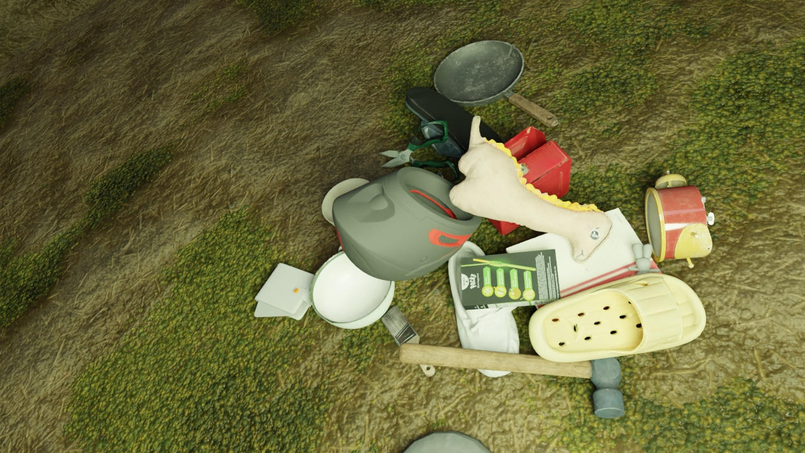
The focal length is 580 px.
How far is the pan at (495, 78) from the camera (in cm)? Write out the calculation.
Opposite edges: (434, 86), (556, 116)
True size parallel to the image plane ≈ 27.1 cm
Size in the image = √((556 − 434)² + (116 − 86)²) = 126 px
Depth = focal length × true size ÷ size in the image = 580 × 27.1 ÷ 126 = 124.7 cm
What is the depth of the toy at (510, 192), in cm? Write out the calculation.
Opposite edges: (462, 156), (590, 255)
True size parallel to the image plane ≈ 25.9 cm
Size in the image = √((590 − 462)² + (255 − 156)²) = 162 px
Depth = focal length × true size ÷ size in the image = 580 × 25.9 ÷ 162 = 92.7 cm
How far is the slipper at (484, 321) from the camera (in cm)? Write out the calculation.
Opposite edges: (469, 241), (496, 377)
True size parallel to the image plane ≈ 22.9 cm
Size in the image = √((496 − 469)² + (377 − 241)²) = 139 px
Depth = focal length × true size ÷ size in the image = 580 × 22.9 ÷ 139 = 95.6 cm
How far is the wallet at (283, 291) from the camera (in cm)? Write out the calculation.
Opposite edges: (255, 297), (310, 297)
True size parallel to the image plane ≈ 10.6 cm
Size in the image = 310 − 255 = 55 px
Depth = focal length × true size ÷ size in the image = 580 × 10.6 ÷ 55 = 111.8 cm
